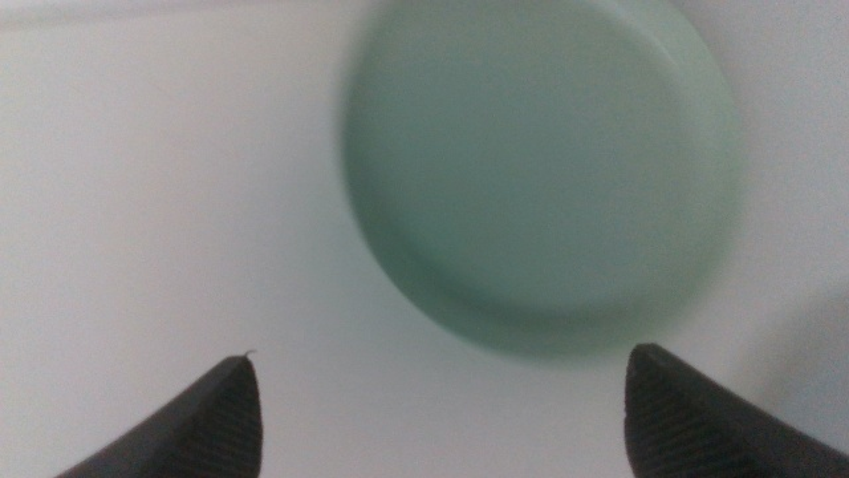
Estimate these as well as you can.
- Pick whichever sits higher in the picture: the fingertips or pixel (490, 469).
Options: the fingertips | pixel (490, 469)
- the fingertips
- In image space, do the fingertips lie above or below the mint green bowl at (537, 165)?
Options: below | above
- below
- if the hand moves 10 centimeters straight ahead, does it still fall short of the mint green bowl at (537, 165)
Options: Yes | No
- Yes
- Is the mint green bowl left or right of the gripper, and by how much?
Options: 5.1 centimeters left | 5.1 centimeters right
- 5.1 centimeters right
